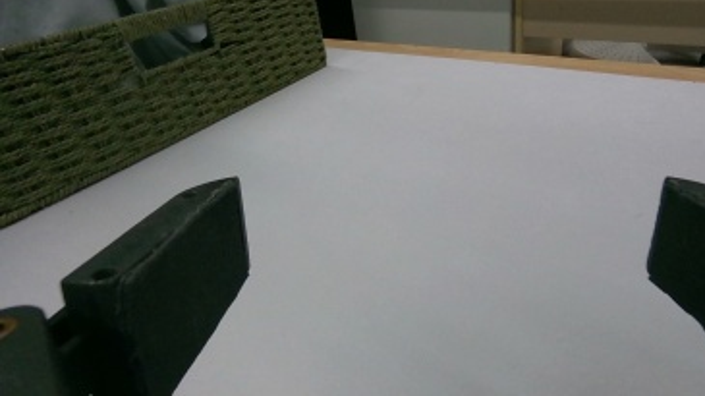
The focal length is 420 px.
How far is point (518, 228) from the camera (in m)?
0.251
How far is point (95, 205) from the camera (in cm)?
33.1
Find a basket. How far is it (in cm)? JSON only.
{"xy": [95, 111], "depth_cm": 35.1}
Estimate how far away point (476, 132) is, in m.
0.359
